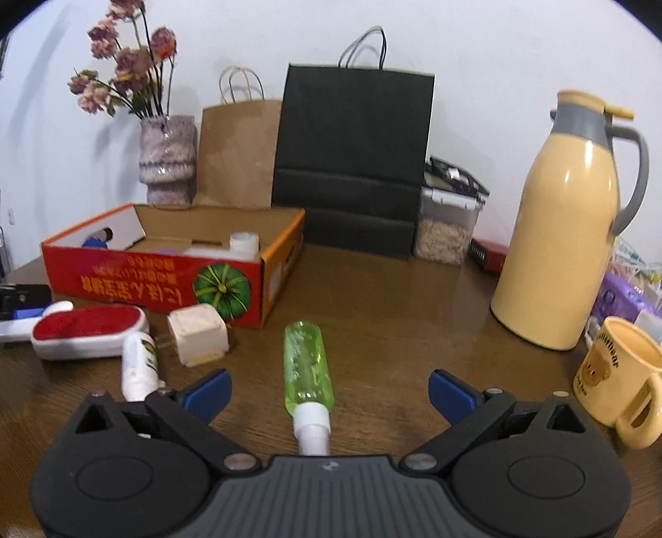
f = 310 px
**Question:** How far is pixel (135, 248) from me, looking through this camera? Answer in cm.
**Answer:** Approximately 44.6 cm

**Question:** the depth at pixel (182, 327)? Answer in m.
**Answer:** Approximately 0.224 m

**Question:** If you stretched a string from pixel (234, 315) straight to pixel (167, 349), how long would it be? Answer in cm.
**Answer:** Approximately 7.2 cm

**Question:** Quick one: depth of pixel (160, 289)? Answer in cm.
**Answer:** Approximately 27.5 cm

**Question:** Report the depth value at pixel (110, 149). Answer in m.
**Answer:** Approximately 0.645 m

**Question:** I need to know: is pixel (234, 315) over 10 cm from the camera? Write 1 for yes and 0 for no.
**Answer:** 1

